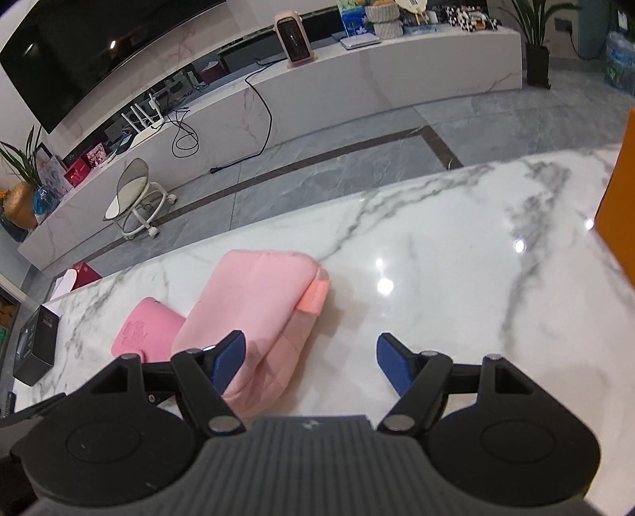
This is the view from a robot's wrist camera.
Operator: What distance is the wallet at [147, 334] from the camera at? Roughly is fine. Answer in a sentence.
Robot: The distance between the lens and the wallet at [147, 334] is 9 inches.
Operator: I need the actual distance from the wallet at [147, 334] to the pouch at [254, 314], not the on-screen one. Roughly is fine. Answer in a sentence.
Robot: A straight line from the wallet at [147, 334] to the pouch at [254, 314] would be 5 inches long.
Operator: Identify whichever of the point at [177, 108] and the pouch at [254, 314] lies farther from the camera. Answer in a sentence.
Robot: Of the pair the point at [177, 108] and the pouch at [254, 314], the one farther out is the point at [177, 108].
Operator: Looking at this photo, what's the depth of the point at [415, 46]? Roughly is fine. Answer in a sentence.
Robot: The range from the camera to the point at [415, 46] is 35 inches.
Operator: How far do you reckon the point at [557, 246] is from the point at [394, 173]? Roughly is fine. Answer in a sentence.
Robot: The Euclidean distance from the point at [557, 246] to the point at [394, 173] measures 30 inches.
Operator: Let me know the depth of the point at [165, 129]. Roughly is fine. Answer in a sentence.
Robot: Seen from the camera, the point at [165, 129] lies at a depth of 43 inches.
Operator: whether the point at [394, 173] is farther from the viewer than the point at [557, 246]
True or false?
Robot: True.
Operator: Ranking the point at [269, 272] and the point at [337, 135] by distance from the camera, which comes out farther? Answer in a sentence.
Robot: Between the point at [269, 272] and the point at [337, 135], the greater distance from the camera belongs to the point at [337, 135].
